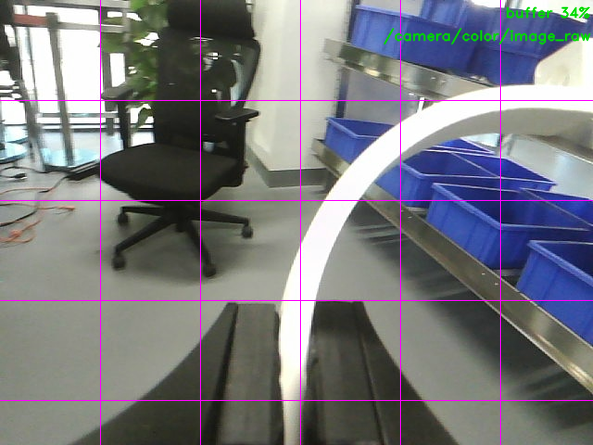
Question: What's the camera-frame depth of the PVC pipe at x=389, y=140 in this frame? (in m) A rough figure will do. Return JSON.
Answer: {"estimate_m": 0.1}

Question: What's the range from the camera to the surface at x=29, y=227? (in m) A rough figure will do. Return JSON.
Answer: {"estimate_m": 2.1}

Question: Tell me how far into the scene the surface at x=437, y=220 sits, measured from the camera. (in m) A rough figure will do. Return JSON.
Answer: {"estimate_m": 1.7}

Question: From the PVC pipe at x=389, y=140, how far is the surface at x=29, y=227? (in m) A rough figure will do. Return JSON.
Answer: {"estimate_m": 2.3}

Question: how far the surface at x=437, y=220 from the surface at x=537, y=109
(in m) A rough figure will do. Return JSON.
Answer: {"estimate_m": 1.6}

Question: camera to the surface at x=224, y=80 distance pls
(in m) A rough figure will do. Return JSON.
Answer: {"estimate_m": 2.0}

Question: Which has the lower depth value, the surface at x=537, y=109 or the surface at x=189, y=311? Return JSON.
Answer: {"estimate": "surface at x=537, y=109"}

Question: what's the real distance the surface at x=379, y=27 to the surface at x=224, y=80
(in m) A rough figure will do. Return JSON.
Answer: {"estimate_m": 0.7}

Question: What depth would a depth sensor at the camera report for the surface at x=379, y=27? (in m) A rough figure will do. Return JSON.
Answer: {"estimate_m": 1.9}

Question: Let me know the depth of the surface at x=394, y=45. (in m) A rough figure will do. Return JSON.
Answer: {"estimate_m": 1.8}

